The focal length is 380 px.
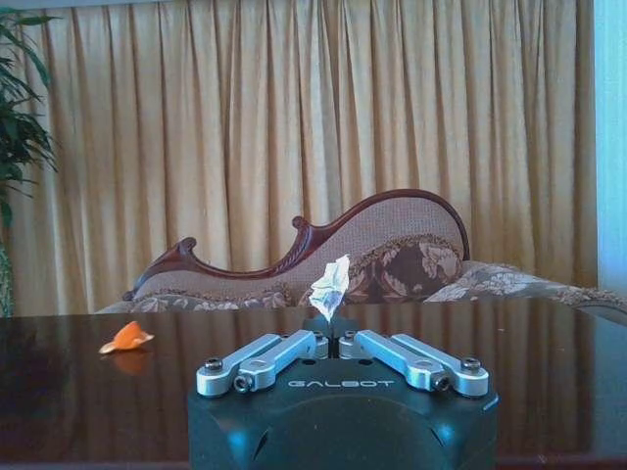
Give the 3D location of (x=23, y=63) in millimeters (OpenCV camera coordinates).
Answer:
(-1743, -1061, 2308)

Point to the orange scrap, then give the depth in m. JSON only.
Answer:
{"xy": [124, 338], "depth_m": 0.509}

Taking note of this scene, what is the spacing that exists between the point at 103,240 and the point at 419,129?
7.025ft

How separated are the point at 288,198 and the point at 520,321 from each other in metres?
1.935

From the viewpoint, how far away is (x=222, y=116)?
2382 millimetres

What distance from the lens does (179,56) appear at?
7.890 ft

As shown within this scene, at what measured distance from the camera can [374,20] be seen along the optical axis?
236.3 centimetres

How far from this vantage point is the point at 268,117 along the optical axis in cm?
240.1

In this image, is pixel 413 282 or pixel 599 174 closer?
pixel 413 282

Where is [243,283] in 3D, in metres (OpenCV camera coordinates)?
(-0.318, 0.221, 1.838)

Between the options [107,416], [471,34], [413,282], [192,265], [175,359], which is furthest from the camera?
[471,34]

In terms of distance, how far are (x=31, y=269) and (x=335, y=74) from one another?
2327 mm

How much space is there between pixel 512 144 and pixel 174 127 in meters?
2.120

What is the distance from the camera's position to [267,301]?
1.681 meters

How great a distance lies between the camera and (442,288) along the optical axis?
1.548 metres

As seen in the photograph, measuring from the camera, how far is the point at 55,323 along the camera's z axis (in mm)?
661

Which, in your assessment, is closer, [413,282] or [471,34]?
[413,282]

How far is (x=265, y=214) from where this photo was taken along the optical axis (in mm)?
2415
